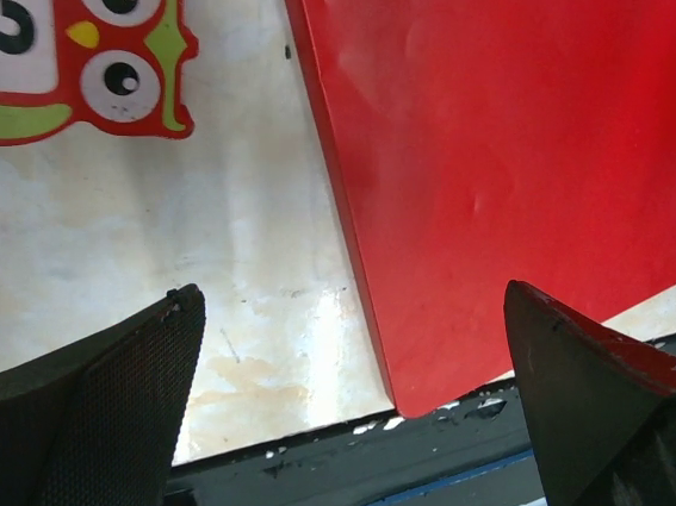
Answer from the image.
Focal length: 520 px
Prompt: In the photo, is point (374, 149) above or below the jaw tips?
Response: above

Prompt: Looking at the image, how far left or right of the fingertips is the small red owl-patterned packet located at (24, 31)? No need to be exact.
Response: 73 mm to the left

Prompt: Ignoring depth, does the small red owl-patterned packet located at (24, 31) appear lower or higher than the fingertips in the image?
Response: higher

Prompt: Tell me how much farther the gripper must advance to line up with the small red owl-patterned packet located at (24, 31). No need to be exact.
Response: around 24 mm

